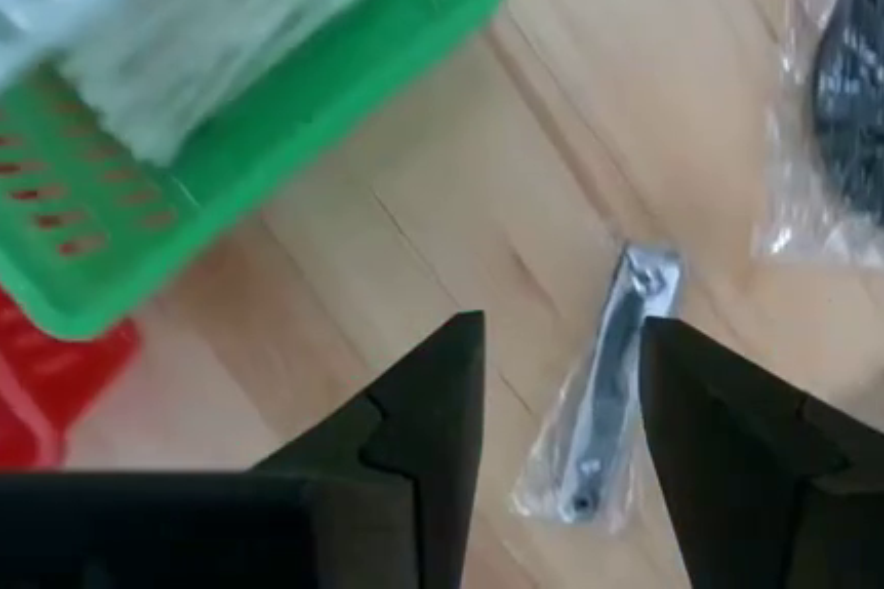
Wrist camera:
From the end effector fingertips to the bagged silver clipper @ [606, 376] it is 3.0 inches.
